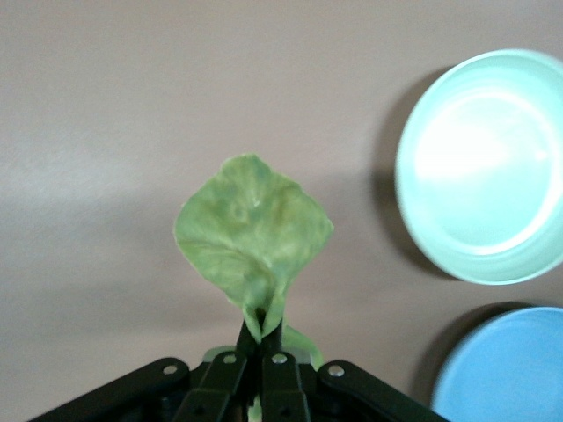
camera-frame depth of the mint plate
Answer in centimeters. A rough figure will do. 31
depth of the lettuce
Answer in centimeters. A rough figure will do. 15
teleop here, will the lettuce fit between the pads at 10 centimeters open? Yes.
